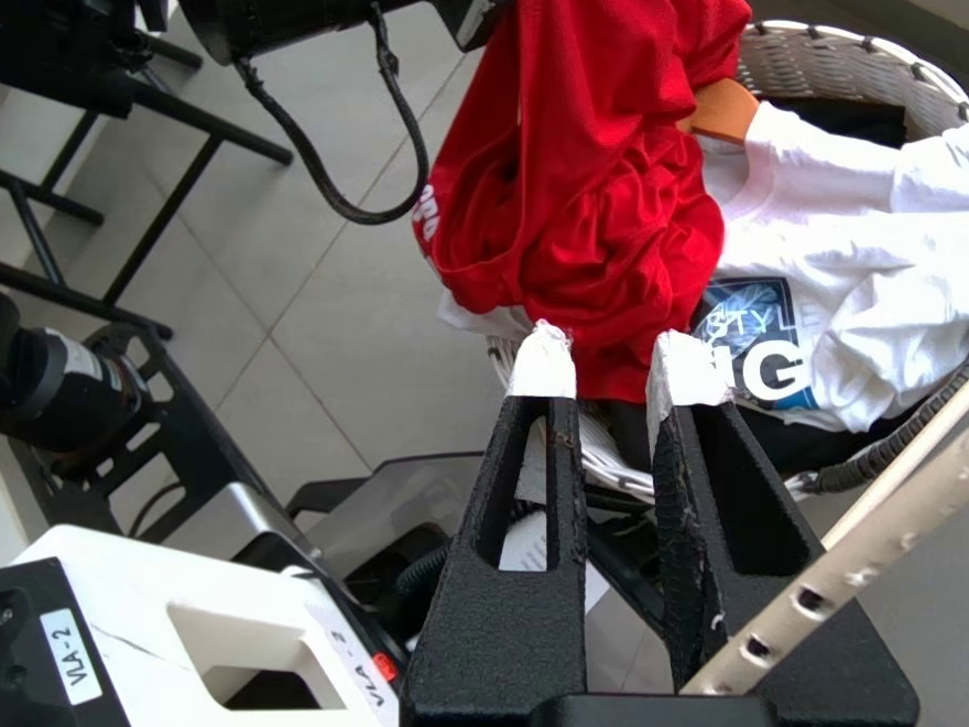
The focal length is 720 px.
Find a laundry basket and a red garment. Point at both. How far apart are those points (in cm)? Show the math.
Laundry basket: pixel (799, 60), depth ≈ 51.5 cm
Red garment: pixel (570, 227), depth ≈ 46.0 cm
Offset in the image plane ≈ 21.2 cm
Depth offset = 51.5 - 46.0 = 5.5 cm
Total distance = √(offset in the image plane² + depth offset²) = √(21.2² + 5.5²) = 21.9 cm
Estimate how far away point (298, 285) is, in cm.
119.2
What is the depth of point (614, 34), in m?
0.41
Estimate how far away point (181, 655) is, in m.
0.31
